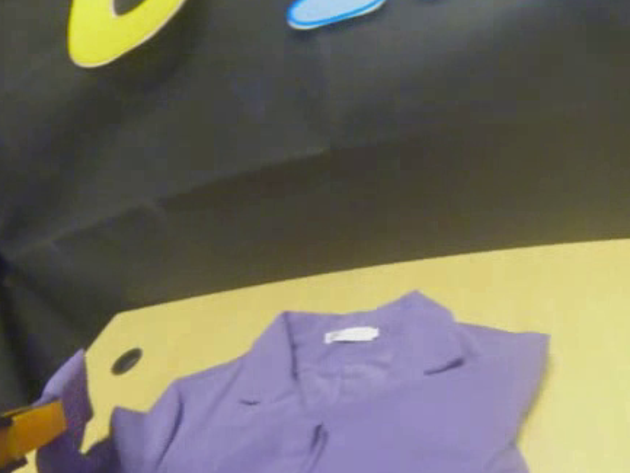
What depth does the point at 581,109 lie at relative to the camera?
0.460 meters

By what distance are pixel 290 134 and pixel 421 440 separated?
1.438 feet

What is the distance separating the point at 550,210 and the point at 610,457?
37.6 centimetres

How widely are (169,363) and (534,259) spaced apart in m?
0.500

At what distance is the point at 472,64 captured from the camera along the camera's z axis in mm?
479

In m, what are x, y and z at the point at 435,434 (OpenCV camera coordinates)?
(0.083, 0.165, 0.306)

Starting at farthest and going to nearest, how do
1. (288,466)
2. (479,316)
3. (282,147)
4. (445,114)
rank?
1. (282,147)
2. (445,114)
3. (479,316)
4. (288,466)

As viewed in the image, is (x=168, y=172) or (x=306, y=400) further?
(x=168, y=172)

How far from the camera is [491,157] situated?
1.724 feet

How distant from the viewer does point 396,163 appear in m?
0.567

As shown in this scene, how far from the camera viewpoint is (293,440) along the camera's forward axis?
357 millimetres

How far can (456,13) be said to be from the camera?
45.7 centimetres

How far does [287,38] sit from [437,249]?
37.6 cm

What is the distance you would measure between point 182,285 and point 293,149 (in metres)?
0.321

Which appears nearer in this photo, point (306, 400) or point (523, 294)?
point (306, 400)

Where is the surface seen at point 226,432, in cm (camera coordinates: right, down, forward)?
(-9.8, 19.7, 41.1)

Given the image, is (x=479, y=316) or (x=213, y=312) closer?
(x=479, y=316)

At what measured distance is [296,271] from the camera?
69.2 centimetres

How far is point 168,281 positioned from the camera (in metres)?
0.766

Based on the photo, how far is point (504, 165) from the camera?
524 millimetres

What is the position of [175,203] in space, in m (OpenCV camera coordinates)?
(-0.215, -0.067, 0.692)

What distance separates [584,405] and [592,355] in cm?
6.9

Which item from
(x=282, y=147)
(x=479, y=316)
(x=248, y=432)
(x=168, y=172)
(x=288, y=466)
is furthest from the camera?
(x=168, y=172)
